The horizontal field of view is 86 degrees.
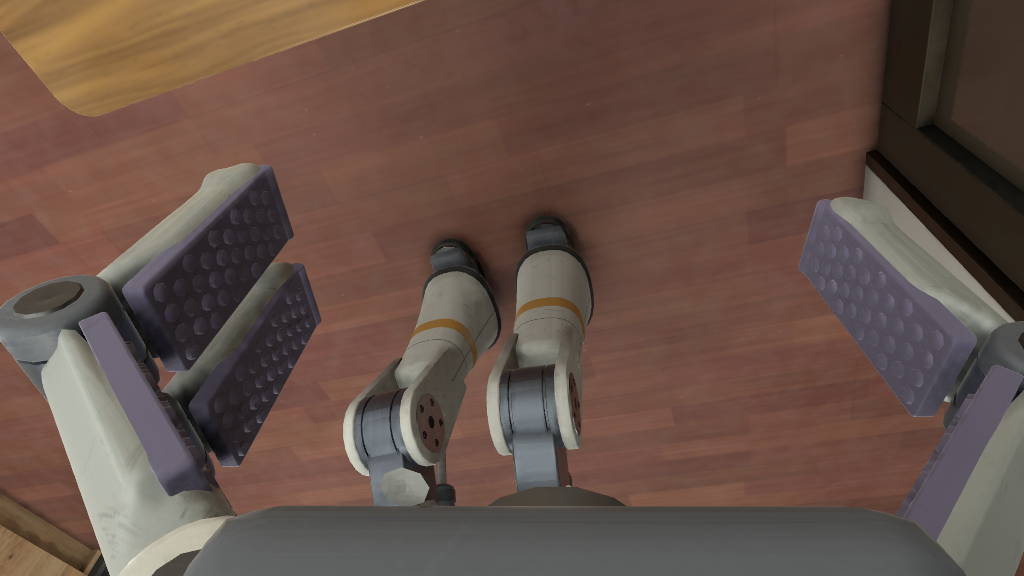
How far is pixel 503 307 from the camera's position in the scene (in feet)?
3.392

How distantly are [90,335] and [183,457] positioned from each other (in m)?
0.031

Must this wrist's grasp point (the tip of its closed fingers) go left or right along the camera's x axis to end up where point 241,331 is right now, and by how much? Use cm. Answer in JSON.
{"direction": "left", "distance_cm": 6.5}

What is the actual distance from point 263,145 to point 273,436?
0.786 m

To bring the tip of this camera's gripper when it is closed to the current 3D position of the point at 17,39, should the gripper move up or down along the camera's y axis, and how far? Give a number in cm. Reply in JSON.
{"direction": "up", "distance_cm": 11.2}

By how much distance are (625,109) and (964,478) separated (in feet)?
2.549

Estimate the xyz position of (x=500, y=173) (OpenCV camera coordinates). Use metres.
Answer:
(-0.018, -0.178, 0.859)

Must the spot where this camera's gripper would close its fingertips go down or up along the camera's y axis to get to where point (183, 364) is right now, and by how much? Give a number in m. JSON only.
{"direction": "down", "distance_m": 0.024}

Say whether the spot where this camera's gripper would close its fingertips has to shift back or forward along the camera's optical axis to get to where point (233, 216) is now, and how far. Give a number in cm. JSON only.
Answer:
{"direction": "back", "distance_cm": 2.5}

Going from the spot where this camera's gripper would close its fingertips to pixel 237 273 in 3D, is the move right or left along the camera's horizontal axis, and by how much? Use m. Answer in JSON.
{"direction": "left", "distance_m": 0.063}

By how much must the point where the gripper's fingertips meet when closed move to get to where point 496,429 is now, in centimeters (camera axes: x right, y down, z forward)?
(-2.4, 15.7, 43.8)

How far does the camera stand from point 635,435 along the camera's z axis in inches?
49.44

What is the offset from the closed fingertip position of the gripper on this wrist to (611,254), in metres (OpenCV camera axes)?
(0.162, -0.046, 0.811)

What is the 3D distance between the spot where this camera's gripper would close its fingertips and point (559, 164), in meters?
0.736

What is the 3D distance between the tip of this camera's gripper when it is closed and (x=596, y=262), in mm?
836

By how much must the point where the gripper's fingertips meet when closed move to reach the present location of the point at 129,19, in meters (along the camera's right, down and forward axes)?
(-0.191, -0.117, 0.133)

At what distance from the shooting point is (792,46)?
71.8 centimetres

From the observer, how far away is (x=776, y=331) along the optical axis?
3.384 feet

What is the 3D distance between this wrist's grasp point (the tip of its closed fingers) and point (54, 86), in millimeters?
307

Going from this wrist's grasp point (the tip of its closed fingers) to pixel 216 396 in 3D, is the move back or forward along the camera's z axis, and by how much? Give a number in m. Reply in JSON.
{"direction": "back", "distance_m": 0.030}
